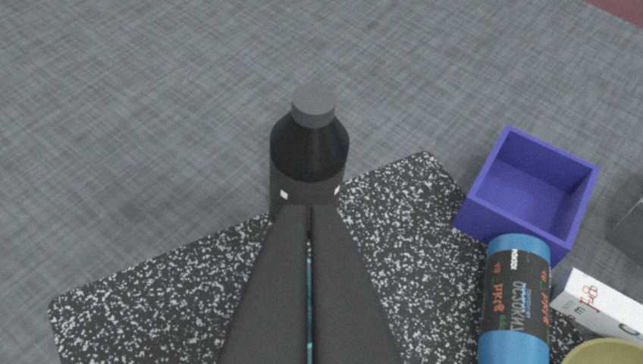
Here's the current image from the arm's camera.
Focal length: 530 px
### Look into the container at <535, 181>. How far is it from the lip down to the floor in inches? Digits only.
1.6

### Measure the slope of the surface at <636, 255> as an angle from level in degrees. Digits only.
90

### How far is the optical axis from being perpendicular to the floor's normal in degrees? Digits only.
54

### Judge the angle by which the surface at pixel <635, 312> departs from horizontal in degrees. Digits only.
0

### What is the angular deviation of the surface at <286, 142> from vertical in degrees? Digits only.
31

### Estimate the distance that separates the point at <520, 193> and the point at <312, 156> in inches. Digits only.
9.0

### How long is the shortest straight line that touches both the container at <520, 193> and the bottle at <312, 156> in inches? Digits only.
4.0

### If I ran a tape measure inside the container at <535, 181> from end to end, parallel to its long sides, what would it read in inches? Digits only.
3.5

